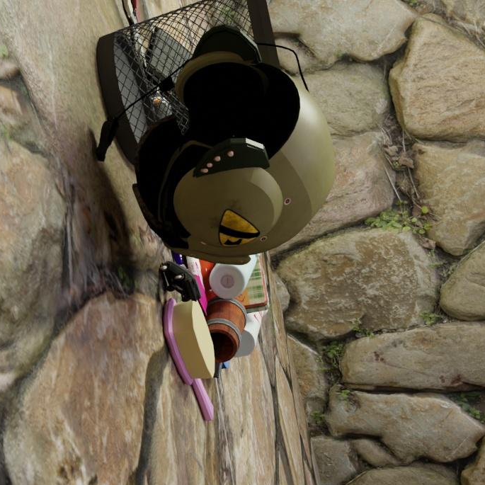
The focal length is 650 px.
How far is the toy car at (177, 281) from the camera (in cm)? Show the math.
Edge pixels: (158, 268), (200, 294)
Physical size parallel to the image plane ~ 7.0 cm
Size in pixels = sqrt((200 - 158)**2 + (294 - 268)**2) = 49 px
Distance = focal length * physical size / size in pixels = 650 * 7.0 / 49 = 92.9 cm
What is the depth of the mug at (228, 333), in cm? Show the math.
Edge pixels: (225, 298), (225, 368)
Physical size parallel to the image plane ~ 12.1 cm
Size in pixels = 368 - 298 = 70 px
Distance = focal length * physical size / size in pixels = 650 * 12.1 / 70 = 112.4 cm
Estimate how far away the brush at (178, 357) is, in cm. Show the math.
Edge pixels: (165, 303), (207, 421)
Physical size parallel to the image plane ~ 18.7 cm
Size in pixels = sqrt((207 - 165)**2 + (421 - 303)**2) = 125 px
Distance = focal length * physical size / size in pixels = 650 * 18.7 / 125 = 97.2 cm
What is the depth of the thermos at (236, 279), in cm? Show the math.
Edge pixels: (209, 275), (251, 275)
Physical size parallel to the image plane ~ 7.8 cm
Size in pixels = 251 - 209 = 42 px
Distance = focal length * physical size / size in pixels = 650 * 7.8 / 42 = 120.7 cm
